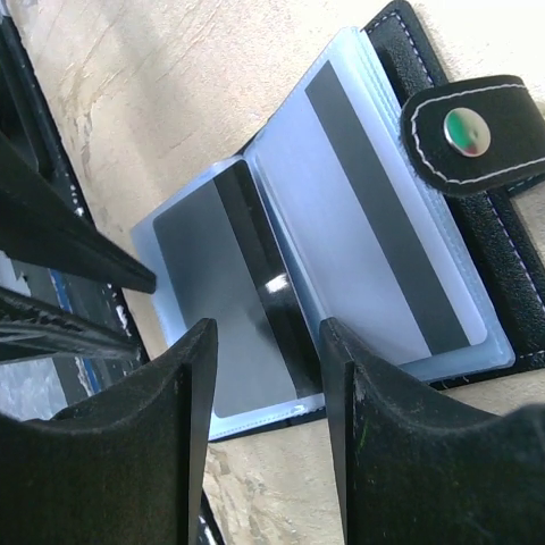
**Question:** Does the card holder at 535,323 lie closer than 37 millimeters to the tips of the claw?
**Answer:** Nope

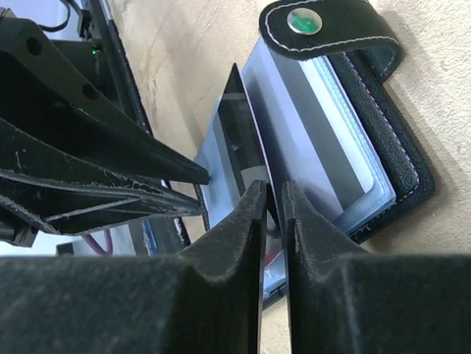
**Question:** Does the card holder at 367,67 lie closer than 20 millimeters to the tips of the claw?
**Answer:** Nope

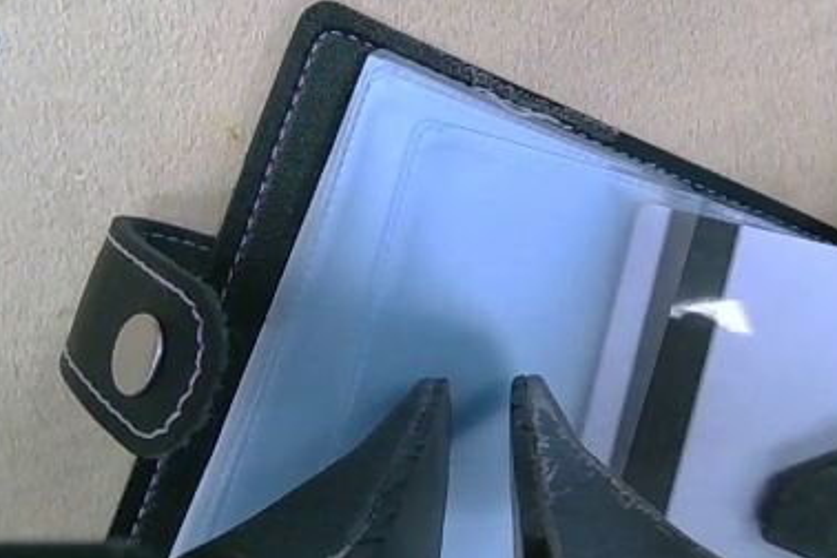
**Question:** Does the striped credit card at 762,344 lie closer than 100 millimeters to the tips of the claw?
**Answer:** Yep

